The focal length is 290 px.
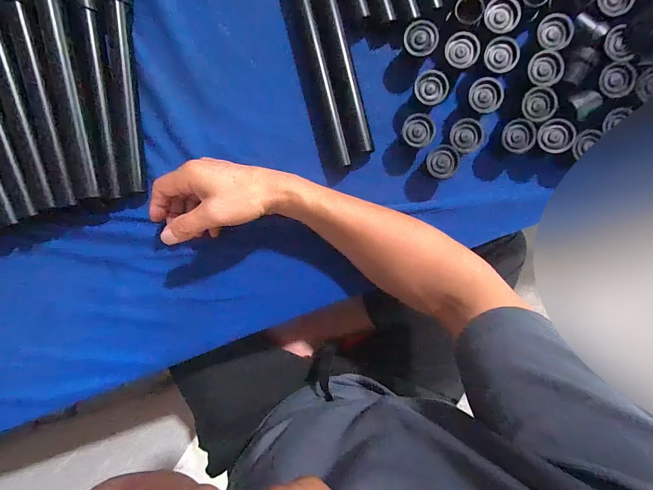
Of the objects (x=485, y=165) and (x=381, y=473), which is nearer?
(x=381, y=473)

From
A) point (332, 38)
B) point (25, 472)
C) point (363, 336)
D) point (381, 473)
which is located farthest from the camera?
point (25, 472)

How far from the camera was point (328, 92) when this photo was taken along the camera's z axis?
325 millimetres

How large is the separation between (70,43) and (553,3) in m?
0.515

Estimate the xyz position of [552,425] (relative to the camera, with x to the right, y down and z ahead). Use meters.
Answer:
(0.138, 0.110, 0.176)

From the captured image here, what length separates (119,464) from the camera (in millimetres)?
703

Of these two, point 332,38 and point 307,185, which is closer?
point 307,185

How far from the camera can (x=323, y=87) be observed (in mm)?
327

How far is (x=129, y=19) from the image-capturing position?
1.087ft

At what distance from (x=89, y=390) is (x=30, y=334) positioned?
0.111 meters

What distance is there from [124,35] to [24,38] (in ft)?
0.309

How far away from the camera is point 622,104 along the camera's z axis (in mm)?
294

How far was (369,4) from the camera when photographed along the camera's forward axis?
31.5 centimetres

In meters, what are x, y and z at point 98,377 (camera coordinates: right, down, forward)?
(-0.313, 0.182, 0.394)

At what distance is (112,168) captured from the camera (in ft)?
1.127

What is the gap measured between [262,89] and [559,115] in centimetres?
32.9

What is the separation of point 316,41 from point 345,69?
0.148ft

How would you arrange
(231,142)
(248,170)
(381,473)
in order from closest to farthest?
(381,473), (248,170), (231,142)

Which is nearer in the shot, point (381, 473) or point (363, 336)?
point (381, 473)

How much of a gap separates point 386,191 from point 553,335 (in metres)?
0.211

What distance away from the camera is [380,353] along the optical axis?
1.509 ft

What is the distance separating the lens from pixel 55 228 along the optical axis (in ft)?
1.149

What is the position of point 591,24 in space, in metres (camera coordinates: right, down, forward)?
(0.266, -0.221, 0.288)
